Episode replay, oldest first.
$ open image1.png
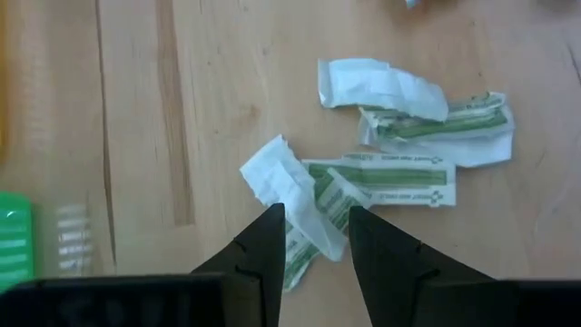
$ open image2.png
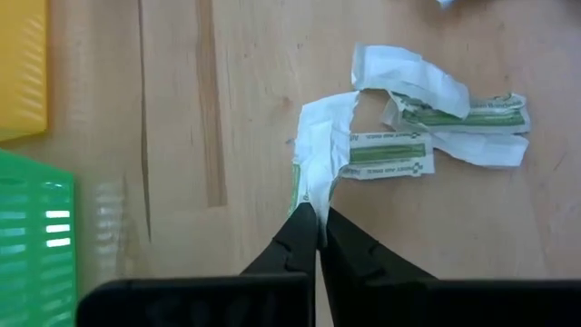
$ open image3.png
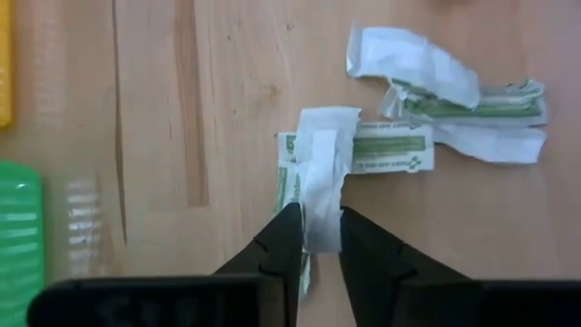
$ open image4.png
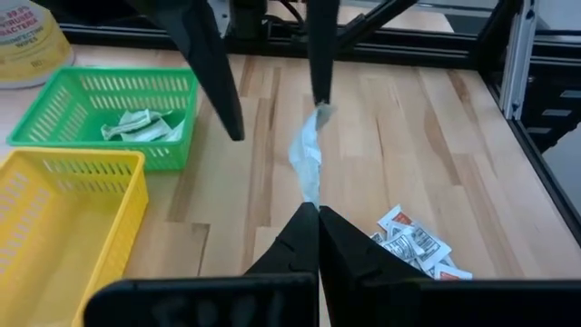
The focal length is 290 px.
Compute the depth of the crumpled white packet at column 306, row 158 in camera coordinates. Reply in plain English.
11.0 centimeters.
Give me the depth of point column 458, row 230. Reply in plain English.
29.0 centimeters.
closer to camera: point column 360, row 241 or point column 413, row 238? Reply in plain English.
Point column 360, row 241.
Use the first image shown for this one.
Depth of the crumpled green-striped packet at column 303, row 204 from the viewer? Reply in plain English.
The camera is 12.1 centimeters from the crumpled green-striped packet at column 303, row 204.
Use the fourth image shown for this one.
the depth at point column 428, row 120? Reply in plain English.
About 38.2 centimeters from the camera.
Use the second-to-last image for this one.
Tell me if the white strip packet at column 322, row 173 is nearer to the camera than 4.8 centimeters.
no
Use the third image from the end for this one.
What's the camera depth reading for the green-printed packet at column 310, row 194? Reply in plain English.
That's 10.9 centimeters.
